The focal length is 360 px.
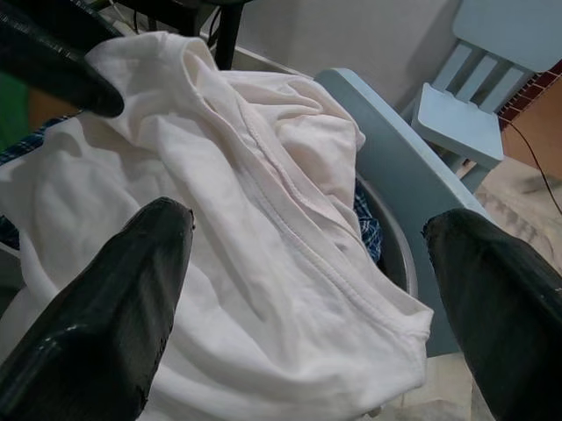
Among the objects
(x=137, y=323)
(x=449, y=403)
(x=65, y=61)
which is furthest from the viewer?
(x=449, y=403)

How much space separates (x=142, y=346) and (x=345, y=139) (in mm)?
268

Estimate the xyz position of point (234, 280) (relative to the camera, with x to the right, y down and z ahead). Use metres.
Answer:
(-0.025, 0.039, 0.196)

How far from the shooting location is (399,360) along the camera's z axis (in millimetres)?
229

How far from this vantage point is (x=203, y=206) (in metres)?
0.201

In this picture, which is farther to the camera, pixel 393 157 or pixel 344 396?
pixel 393 157

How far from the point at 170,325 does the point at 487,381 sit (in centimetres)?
7.3

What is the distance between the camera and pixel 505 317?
0.227ft

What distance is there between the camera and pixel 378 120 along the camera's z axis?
15.30 inches

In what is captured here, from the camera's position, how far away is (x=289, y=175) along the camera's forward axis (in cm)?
23.7

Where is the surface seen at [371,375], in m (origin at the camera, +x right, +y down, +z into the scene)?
(0.055, 0.100, 0.212)

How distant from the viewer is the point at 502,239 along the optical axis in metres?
0.076

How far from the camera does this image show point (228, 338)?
0.185m

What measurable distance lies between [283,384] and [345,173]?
7.00 inches

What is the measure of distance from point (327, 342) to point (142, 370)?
149 mm

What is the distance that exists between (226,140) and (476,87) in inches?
49.05

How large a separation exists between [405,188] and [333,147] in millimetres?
125

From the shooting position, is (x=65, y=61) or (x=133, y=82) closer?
(x=65, y=61)

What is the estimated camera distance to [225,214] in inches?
7.94

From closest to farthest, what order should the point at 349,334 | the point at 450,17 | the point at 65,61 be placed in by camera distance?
the point at 65,61, the point at 349,334, the point at 450,17

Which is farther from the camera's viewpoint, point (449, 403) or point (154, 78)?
point (449, 403)

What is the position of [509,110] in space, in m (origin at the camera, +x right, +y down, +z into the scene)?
(0.825, -0.352, 1.271)

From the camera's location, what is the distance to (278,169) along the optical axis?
0.230 meters
